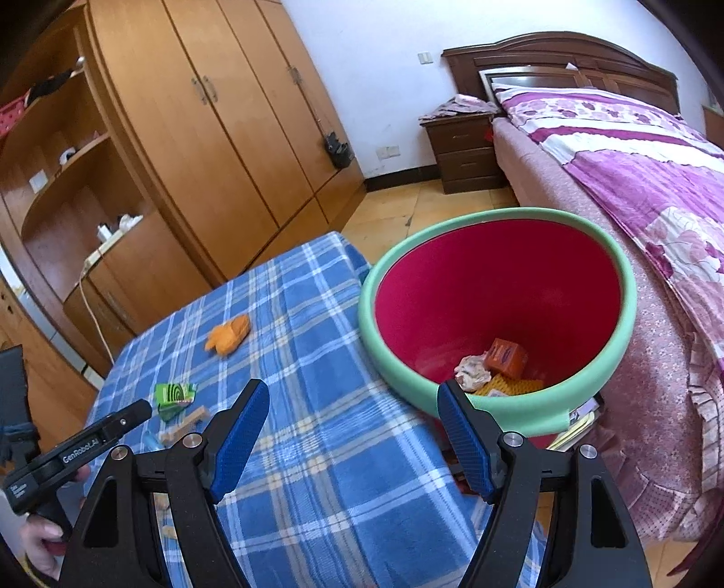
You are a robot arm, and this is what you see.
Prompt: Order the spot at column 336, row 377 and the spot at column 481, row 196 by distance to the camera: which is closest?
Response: the spot at column 336, row 377

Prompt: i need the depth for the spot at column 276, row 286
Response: about 39.6 cm

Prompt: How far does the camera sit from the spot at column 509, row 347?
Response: about 35.7 cm

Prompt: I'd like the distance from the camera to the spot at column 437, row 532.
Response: about 11.8 cm

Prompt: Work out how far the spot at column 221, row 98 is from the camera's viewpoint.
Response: about 83.9 cm

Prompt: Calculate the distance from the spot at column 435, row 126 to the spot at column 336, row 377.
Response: about 169.6 cm

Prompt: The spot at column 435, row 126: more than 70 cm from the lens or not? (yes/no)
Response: yes

